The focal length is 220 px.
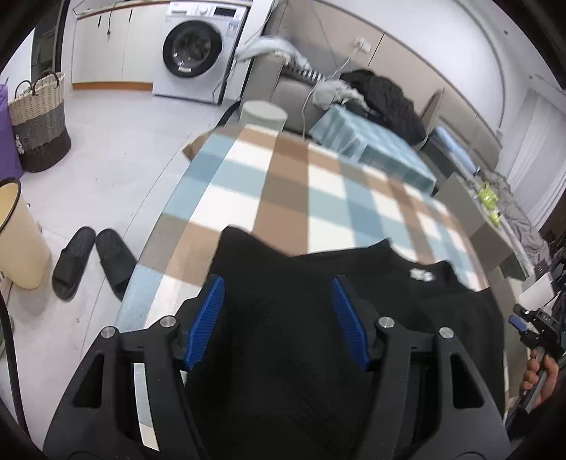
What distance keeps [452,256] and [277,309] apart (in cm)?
44.1

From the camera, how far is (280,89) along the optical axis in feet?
4.559

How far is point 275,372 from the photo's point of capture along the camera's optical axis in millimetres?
138

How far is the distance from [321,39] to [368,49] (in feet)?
2.018

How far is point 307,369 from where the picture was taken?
0.144 metres

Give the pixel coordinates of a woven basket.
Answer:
(39, 120)

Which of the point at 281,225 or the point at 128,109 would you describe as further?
the point at 128,109

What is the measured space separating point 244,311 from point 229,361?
45 mm

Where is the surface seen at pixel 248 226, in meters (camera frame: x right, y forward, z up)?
(-0.030, 0.239, -0.005)

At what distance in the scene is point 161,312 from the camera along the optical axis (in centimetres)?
15.1

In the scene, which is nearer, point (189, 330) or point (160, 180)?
point (189, 330)

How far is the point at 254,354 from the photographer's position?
0.146 m

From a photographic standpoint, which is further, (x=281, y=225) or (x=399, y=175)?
(x=399, y=175)

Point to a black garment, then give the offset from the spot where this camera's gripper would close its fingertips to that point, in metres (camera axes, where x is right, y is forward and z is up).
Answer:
[283, 283], offset (0.008, 0.058, -0.020)

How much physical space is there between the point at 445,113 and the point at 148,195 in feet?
12.304

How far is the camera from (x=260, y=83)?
134.4 centimetres

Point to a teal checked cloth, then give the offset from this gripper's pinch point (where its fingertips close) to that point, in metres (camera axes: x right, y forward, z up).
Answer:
(375,149), offset (0.496, 0.810, 0.396)

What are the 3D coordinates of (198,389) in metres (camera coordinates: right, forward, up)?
(-0.055, 0.113, -0.120)

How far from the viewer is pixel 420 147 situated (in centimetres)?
243.2

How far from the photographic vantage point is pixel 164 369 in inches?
1.89

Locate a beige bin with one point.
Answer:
[18, 234]

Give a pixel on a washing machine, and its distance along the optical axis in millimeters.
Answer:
(198, 50), 1351 millimeters
